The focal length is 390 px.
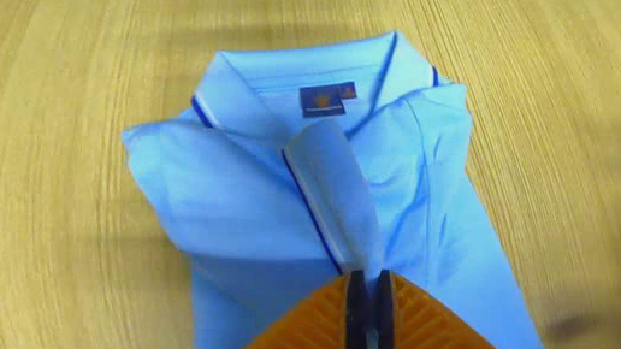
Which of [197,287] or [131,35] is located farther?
[131,35]

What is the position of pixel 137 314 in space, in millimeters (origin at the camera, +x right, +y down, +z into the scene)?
(-113, 105, 217)

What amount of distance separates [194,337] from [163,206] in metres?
0.094

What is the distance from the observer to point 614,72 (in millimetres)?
294

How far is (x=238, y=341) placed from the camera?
0.674 feet

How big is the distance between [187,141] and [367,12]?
0.641ft

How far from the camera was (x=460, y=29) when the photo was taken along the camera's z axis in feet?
0.974

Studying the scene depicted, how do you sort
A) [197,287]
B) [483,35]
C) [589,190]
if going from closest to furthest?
[197,287], [589,190], [483,35]

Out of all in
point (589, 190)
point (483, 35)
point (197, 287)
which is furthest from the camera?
point (483, 35)

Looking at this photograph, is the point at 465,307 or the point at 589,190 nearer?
the point at 465,307

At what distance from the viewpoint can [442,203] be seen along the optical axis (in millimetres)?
237

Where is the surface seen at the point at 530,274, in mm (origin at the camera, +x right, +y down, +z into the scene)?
(150, 87, 233)

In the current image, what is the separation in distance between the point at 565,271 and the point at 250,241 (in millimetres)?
222

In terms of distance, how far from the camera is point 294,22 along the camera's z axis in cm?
29.0

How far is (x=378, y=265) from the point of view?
0.160 metres

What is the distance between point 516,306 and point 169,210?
0.233 meters

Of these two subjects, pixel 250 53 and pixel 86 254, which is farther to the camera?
pixel 250 53

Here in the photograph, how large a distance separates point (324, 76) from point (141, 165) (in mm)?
143

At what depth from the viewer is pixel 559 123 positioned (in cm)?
27.2

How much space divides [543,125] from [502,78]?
5.7cm

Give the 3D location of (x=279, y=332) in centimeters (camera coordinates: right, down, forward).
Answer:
(-1.1, 5.7, 11.3)

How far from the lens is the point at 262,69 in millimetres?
265

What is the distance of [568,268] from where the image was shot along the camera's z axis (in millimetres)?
233
